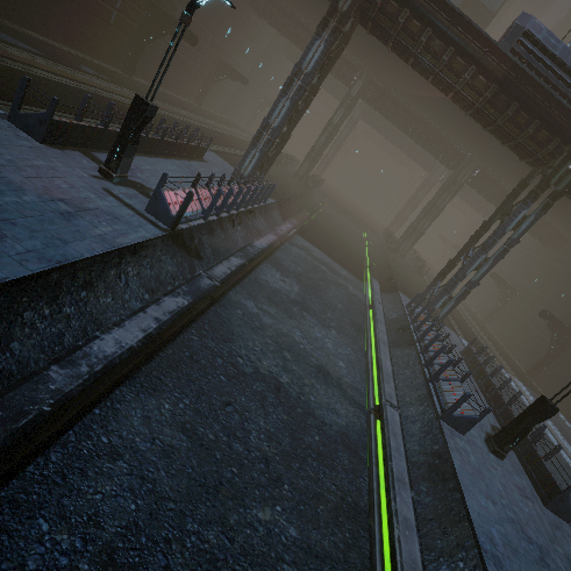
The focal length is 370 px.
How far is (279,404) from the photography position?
9.21 meters

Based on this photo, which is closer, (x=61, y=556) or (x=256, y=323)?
(x=61, y=556)

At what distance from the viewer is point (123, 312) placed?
338 inches

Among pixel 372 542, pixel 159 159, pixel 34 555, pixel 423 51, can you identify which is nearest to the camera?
pixel 34 555

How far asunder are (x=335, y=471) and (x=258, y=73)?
5229 cm

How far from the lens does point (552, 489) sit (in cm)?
1063

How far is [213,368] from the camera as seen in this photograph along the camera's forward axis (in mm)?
8933

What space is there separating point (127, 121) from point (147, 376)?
7.25m

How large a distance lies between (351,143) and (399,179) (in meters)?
12.0

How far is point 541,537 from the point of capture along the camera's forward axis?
8.86m

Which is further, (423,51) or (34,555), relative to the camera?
(423,51)

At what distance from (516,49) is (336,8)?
847 cm

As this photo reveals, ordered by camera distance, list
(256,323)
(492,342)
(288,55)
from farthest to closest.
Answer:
(288,55) → (492,342) → (256,323)

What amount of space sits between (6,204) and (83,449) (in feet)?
16.6

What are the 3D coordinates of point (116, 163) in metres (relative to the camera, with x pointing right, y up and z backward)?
(-4.71, 3.41, -11.27)

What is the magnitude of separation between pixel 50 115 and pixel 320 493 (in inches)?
453

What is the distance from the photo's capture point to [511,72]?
1708 centimetres

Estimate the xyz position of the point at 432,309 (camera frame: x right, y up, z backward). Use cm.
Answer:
(815, -139, -1990)

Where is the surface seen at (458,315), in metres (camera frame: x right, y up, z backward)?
(15.85, -2.81, -32.51)

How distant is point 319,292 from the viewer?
715 inches

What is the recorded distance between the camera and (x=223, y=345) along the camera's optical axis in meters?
9.92

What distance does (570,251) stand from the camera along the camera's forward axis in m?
35.1

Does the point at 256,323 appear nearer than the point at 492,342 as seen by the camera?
Yes
